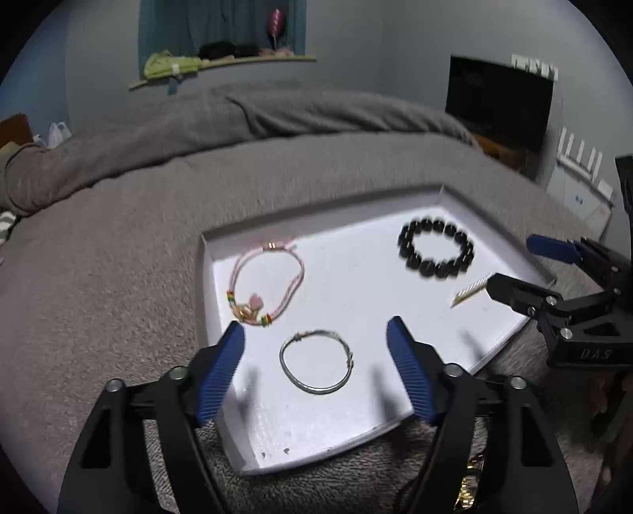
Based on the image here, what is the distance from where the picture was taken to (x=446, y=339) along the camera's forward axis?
0.156 meters

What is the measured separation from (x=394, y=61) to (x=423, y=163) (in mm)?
2094

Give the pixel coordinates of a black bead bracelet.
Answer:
[435,251]

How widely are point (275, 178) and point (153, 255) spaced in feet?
0.691

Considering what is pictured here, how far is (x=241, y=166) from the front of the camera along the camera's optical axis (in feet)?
1.318

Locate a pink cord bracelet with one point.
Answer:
(269, 285)

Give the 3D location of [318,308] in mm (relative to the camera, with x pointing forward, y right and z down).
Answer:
(182, 1, 36)

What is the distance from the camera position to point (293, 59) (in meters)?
1.559

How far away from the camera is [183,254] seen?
9.13 inches

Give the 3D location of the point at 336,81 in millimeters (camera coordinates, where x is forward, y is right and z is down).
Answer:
(1809, 188, -1669)

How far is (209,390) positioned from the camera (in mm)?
70

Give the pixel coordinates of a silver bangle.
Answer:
(317, 362)

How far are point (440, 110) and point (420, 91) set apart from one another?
11.03 inches

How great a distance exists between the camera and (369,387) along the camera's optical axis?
0.444 feet

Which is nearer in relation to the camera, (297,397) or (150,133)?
(297,397)

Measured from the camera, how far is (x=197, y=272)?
0.163m

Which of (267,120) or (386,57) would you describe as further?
(386,57)

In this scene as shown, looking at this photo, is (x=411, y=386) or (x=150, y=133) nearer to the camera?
(x=411, y=386)

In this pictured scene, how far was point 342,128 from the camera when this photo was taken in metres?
0.566

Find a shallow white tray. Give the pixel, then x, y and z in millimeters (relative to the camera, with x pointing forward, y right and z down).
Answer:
(356,427), at (116, 23, 96)

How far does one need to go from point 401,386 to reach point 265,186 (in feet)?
0.995
